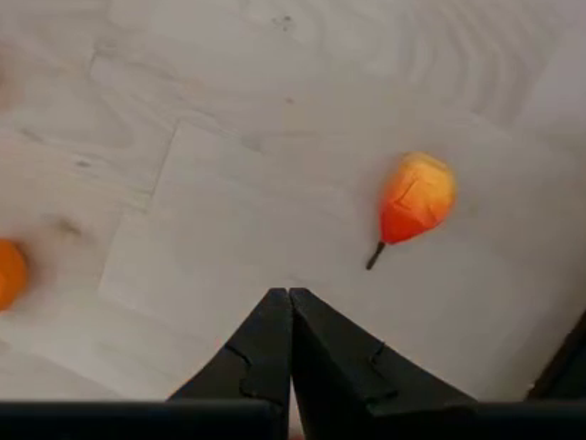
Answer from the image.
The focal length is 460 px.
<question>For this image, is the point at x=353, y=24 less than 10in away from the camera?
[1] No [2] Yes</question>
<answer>[2]</answer>
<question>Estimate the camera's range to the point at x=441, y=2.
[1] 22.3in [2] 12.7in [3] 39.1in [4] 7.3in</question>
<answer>[4]</answer>
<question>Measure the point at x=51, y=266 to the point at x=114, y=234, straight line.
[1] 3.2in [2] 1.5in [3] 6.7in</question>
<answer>[2]</answer>
